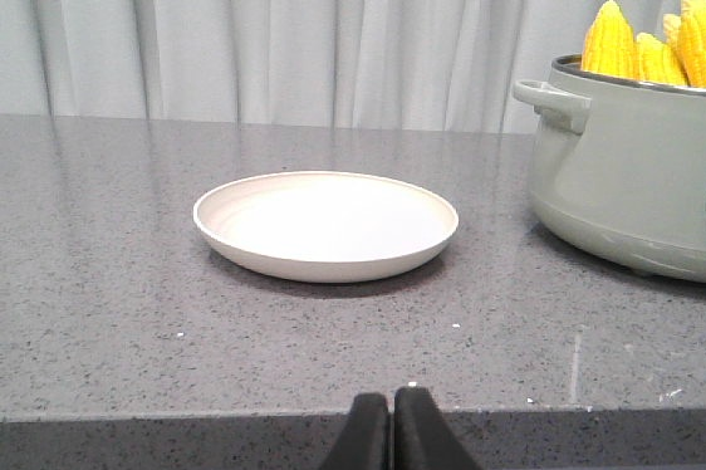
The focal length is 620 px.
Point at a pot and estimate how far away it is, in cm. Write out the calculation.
Position in the image: (671, 181)
Endpoints: (652, 272), (664, 86)
Size in the image = sqrt((664 - 652)**2 + (272 - 86)**2) = 186 px
True size ~ 12.2 cm
Depth = focal length * true size / size in the image = 620 * 12.2 / 186 = 40.7 cm
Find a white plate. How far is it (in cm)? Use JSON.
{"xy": [314, 226], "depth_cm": 49.5}
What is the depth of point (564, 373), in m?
0.336
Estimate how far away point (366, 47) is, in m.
0.828
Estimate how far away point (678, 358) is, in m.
0.356
